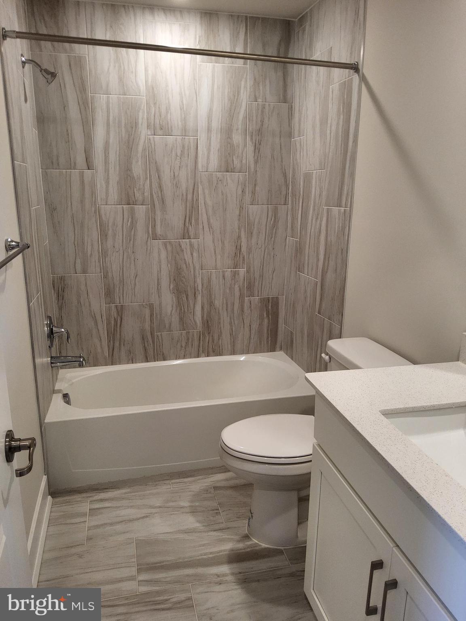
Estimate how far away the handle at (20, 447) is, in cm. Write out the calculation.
Endpoints: (8, 430), (20, 477)
Real size: about 9.8 cm
Size in the image = sqrt((20 - 8)^2 + (477 - 430)^2) = 49 px
Focal length: about 450 px
Distance = focal length * real size / size in the image = 450 * 9.8 / 49 = 90.0 cm
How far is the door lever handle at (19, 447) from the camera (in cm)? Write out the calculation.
Endpoints: (7, 430), (24, 476)
Real size: about 9.9 cm
Size in the image = sqrt((24 - 7)^2 + (476 - 430)^2) = 49 px
Distance = focal length * real size / size in the image = 450 * 9.9 / 49 = 90.9 cm
